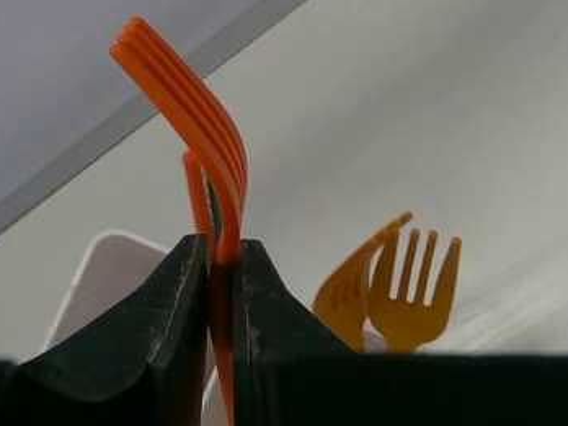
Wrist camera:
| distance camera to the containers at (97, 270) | 20 centimetres. |
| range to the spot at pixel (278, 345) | 9 centimetres. |
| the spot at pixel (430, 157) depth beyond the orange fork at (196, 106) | 19 centimetres. |
